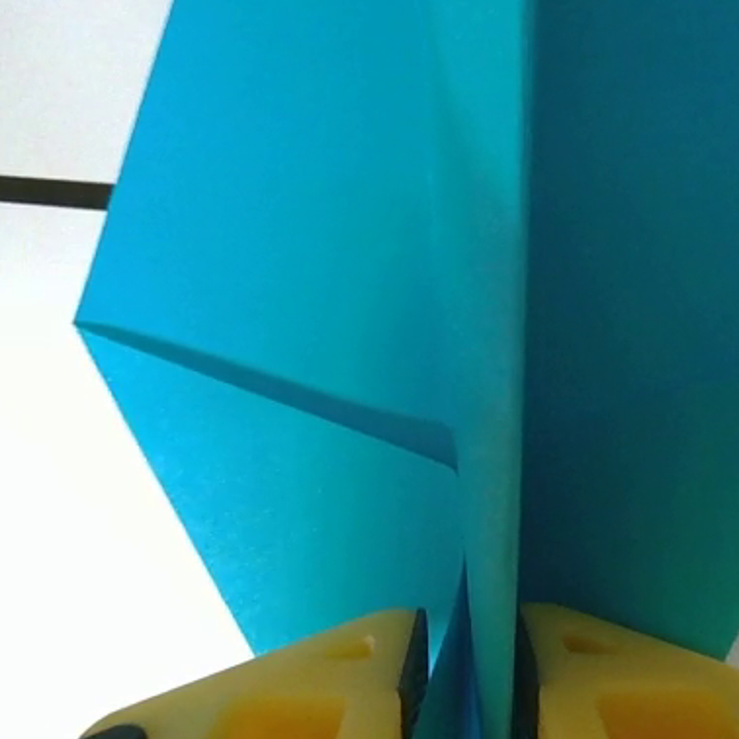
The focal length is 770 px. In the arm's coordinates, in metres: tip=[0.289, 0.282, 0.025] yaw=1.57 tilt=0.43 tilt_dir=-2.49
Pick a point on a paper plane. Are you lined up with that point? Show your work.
Paper plane: at (648, 274)
Where the gripper would land: (496, 593)
Offset right in the image ≈ 0.020 m
Offset up in the image ≈ 0.044 m
Image right, in the arm's axes = (cos(yaw), sin(yaw)) = (cos(1.57), sin(1.57)) = (0.001, 1.000)
Image up, in the arm's axes = (-sin(yaw), cos(yaw)) = (-1.000, 0.001)
Move = offset right × image right + offset up × image up = 0.020 × (0.001, 1.000) + 0.044 × (-1.000, 0.001) = (-0.044, 0.020) m
New position = tip + move = (0.289, 0.282) + (-0.044, 0.020) = (0.245, 0.302) m
Distance to move = √((-0.044)² + 0.020²) = 0.048 m
Lined up (within 0.02 m)? 0.048 ≥ 0.02, so no
